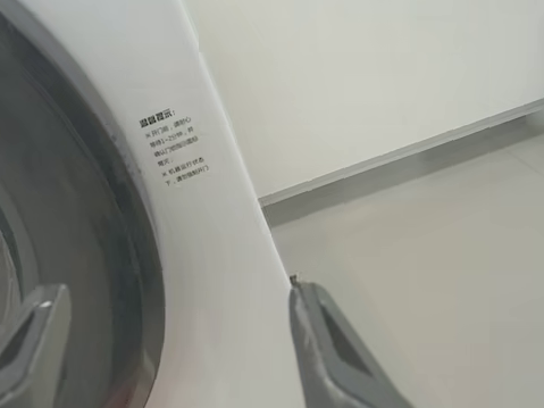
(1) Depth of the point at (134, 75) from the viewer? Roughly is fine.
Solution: It's about 0.33 meters away.
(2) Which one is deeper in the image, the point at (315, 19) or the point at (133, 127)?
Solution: It would be the point at (315, 19).
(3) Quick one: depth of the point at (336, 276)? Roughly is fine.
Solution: Roughly 0.91 meters from the viewpoint.
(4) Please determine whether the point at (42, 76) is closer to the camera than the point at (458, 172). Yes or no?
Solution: yes
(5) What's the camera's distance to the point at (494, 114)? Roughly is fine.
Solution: The depth is 1.02 meters.
